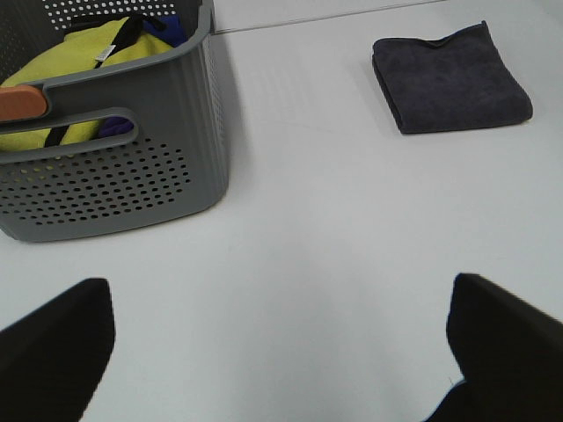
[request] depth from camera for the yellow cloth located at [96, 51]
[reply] 467 millimetres
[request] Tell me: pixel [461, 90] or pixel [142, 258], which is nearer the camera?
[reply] Pixel [142, 258]
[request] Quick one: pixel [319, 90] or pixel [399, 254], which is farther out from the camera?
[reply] Pixel [319, 90]
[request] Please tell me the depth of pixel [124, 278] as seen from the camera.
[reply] 397 millimetres
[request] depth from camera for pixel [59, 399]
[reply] 94 millimetres
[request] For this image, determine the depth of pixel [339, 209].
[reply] 436 millimetres
